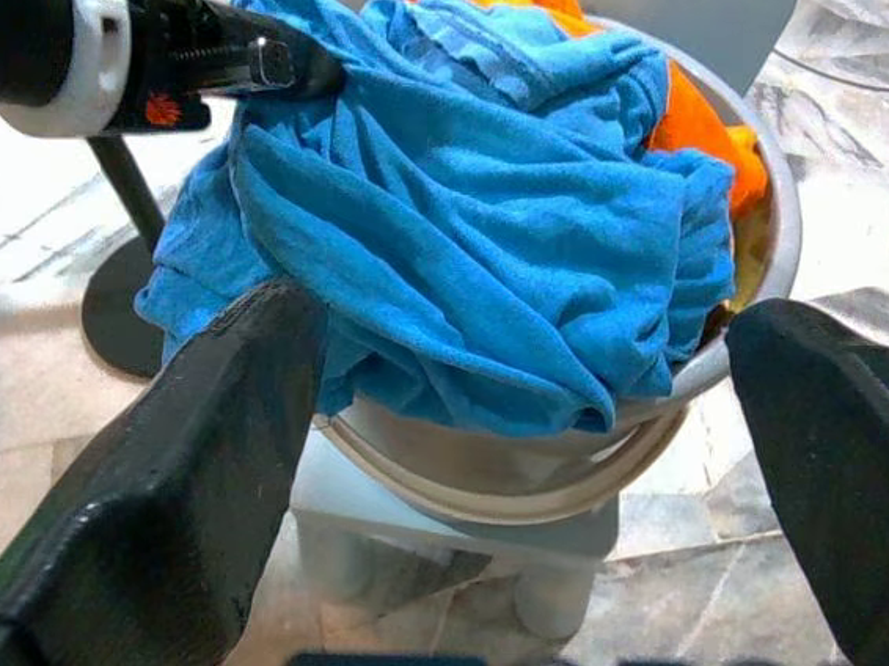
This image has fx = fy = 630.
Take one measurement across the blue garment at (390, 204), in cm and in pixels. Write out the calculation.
Actual size ≈ 24.1 cm
Endpoints: (193, 172), (731, 260)
Apparent size = √((731 - 193)² + (260 - 172)²) = 545 px
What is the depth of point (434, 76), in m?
0.276
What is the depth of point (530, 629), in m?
0.753
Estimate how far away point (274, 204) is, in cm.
24.5
